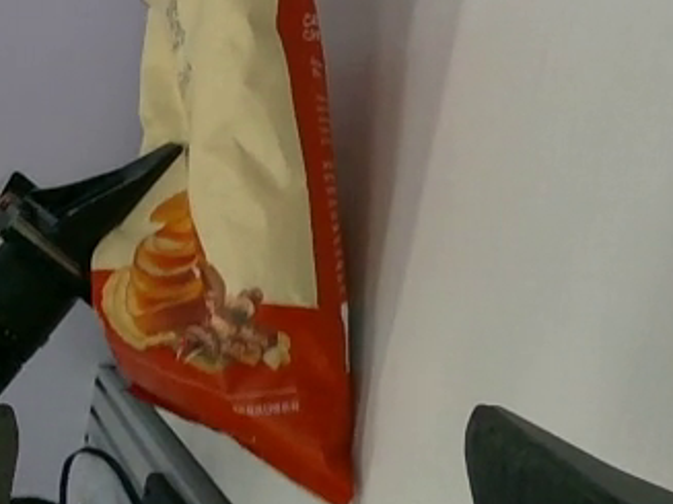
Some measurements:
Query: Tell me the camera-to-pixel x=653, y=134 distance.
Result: approx. 0.265 m
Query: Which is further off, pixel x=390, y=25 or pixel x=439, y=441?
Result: pixel x=390, y=25
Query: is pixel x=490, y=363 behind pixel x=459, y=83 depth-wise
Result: no
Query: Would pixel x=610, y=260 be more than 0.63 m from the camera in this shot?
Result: no
